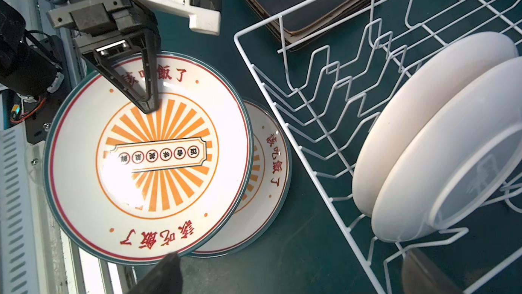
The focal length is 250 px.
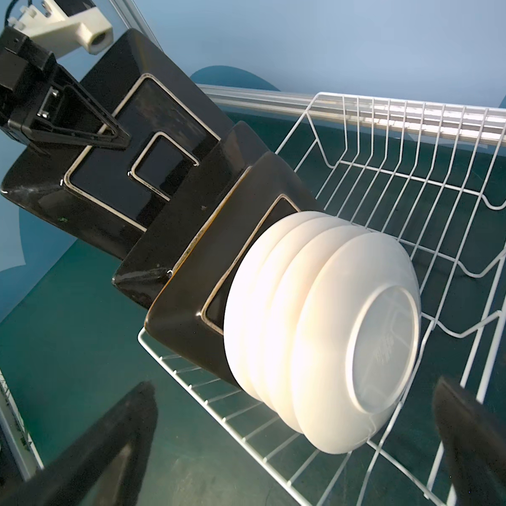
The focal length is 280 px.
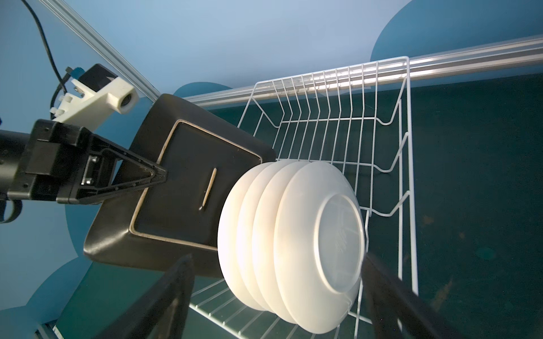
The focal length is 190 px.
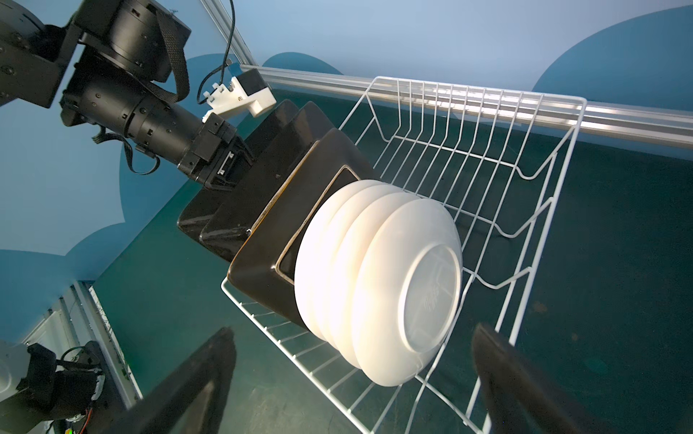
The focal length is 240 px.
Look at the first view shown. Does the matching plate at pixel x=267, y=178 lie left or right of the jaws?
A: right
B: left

B

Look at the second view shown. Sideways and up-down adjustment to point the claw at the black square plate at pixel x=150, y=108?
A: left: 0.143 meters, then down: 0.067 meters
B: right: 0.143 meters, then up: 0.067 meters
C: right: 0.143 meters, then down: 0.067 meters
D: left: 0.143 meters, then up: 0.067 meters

D

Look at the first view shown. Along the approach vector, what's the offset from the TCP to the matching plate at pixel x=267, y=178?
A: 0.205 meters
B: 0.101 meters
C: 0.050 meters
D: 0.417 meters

A

